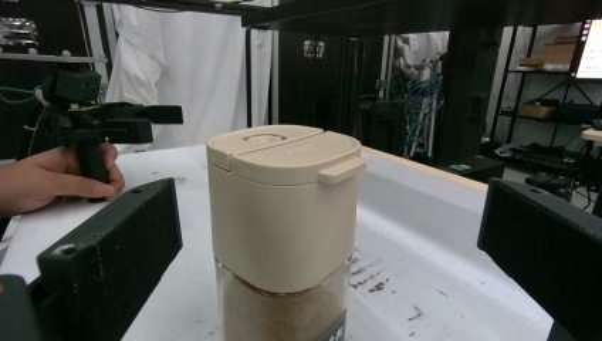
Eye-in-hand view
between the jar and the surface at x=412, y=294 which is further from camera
the surface at x=412, y=294
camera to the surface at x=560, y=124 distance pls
261.5 centimetres
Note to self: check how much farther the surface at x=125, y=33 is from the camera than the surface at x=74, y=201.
112.8 centimetres
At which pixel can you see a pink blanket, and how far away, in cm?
There isn't a pink blanket in this view.
